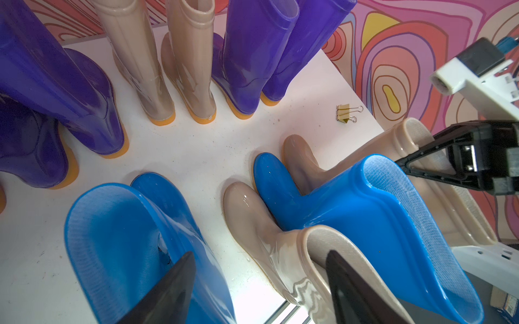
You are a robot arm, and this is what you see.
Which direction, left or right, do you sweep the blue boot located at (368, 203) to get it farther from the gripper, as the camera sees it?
right
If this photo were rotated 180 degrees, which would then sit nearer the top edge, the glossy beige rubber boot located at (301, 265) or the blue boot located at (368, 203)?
the glossy beige rubber boot
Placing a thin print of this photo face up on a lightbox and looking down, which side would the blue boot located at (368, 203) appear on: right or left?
right
